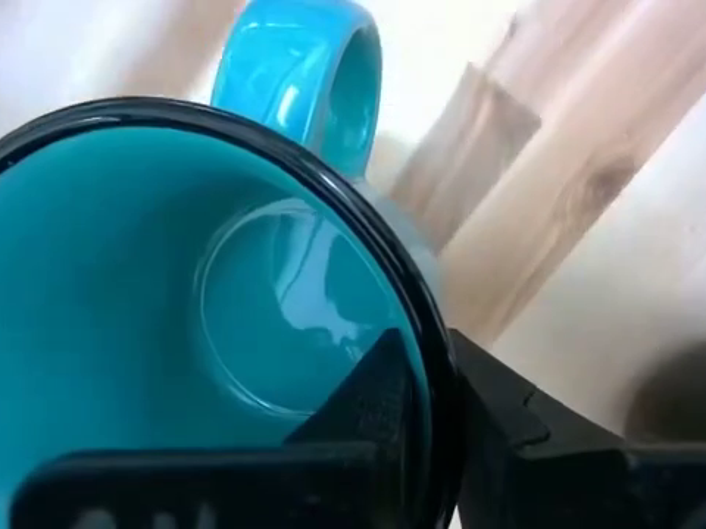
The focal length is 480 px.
Estimate the distance that separates the handle seen at column 309, row 74 and the teal mug seen at column 156, row 294. I need it in metres. Answer in a sentence.
Answer: A string stretched from the handle seen at column 309, row 74 to the teal mug seen at column 156, row 294 would measure 0.077 m.
Estimate the distance that separates the spot at column 408, row 297 and the spot at column 697, row 363. I need it in metres. Answer in a sentence.
Answer: A string stretched from the spot at column 408, row 297 to the spot at column 697, row 363 would measure 0.233 m.
Estimate the distance that separates the spot at column 27, row 118 and the spot at column 499, row 50. I need it in metres. Answer in a sentence.
Answer: A string stretched from the spot at column 27, row 118 to the spot at column 499, row 50 would measure 0.252 m.
Estimate the distance that separates the spot at column 16, row 472 and the spot at column 250, row 80. I need it in metres. Answer in a sentence.
Answer: A string stretched from the spot at column 16, row 472 to the spot at column 250, row 80 would measure 0.108 m.
Give me the depth of the spot at column 16, row 472. I need it in metres. Answer in a sentence.
Answer: The spot at column 16, row 472 has a depth from the camera of 0.112 m.
From where the camera stands, is the spot at column 499, row 50 or the teal mug seen at column 156, row 294 closer? Answer in a sentence.
Answer: Of the spot at column 499, row 50 and the teal mug seen at column 156, row 294, the one in front from the camera's view is the teal mug seen at column 156, row 294.
